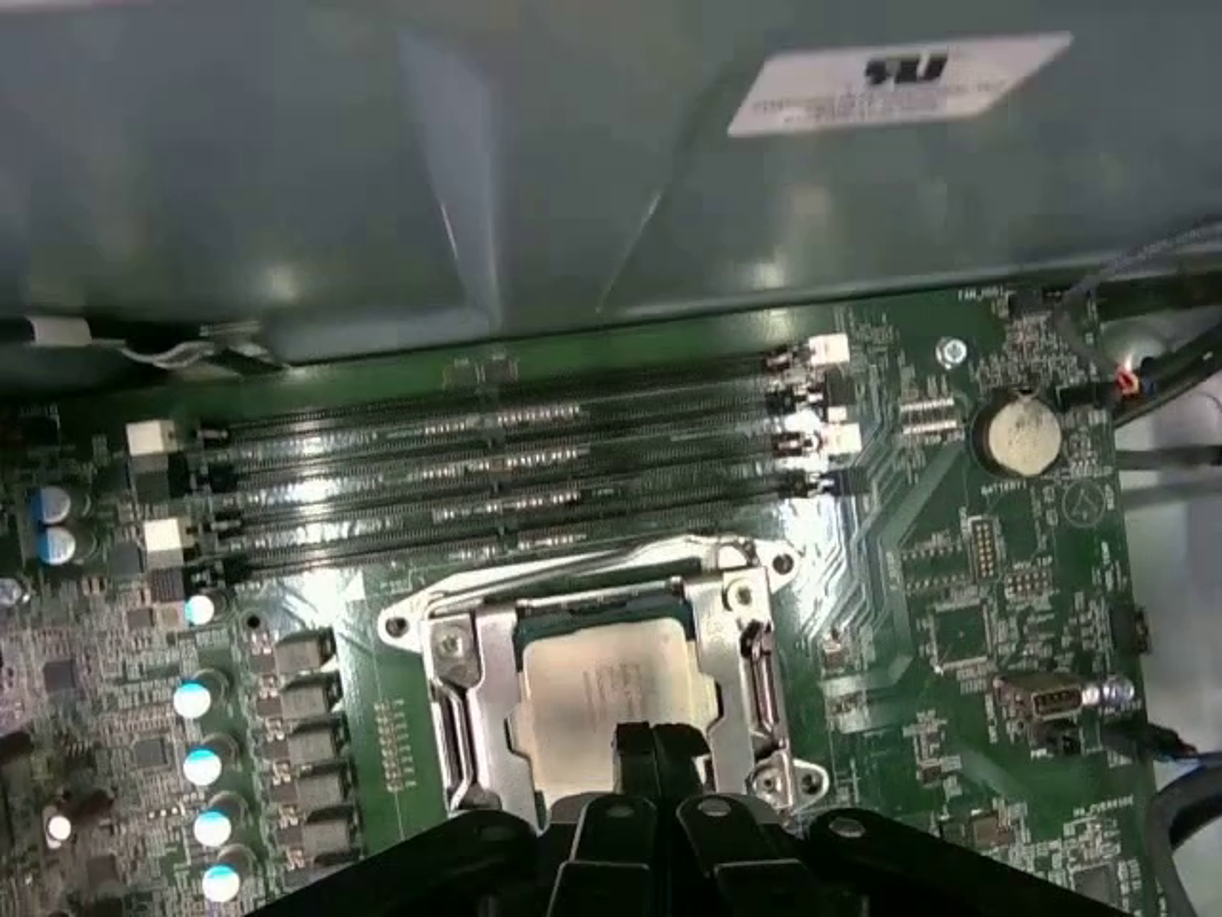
What width must the gripper clear to close on the coin battery seen at (1014, 430)? Measure in millimeters. Return JSON.
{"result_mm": 23}
How far from the camera would you say the cpu cover seen at (736, 660) is? Measure in millimeters. Return JSON.
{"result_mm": 180}
Give me the range from the camera to the thin metal lever rod seen at (575, 568). Measure in millimeters. Return JSON.
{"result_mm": 180}
Checking: how far is the coin battery seen at (1014, 430) from my camera right now? Measure in millimeters. Return JSON.
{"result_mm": 189}
